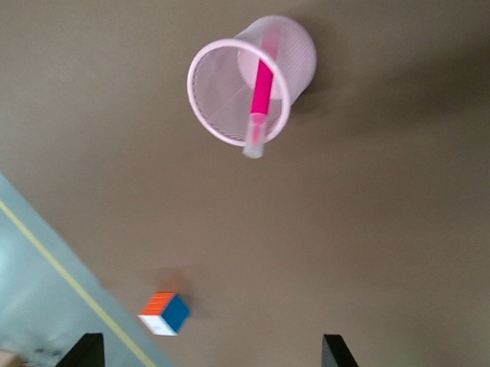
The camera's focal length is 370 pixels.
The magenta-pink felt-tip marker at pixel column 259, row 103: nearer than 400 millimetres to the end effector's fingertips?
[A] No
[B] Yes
[B]
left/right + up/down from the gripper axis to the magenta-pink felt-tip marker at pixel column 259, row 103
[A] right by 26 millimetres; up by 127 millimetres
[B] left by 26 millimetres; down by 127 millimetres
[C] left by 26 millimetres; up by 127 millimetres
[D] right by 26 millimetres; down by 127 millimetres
[A]
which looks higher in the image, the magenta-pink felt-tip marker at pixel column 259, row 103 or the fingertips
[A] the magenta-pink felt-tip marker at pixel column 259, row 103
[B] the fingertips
[A]
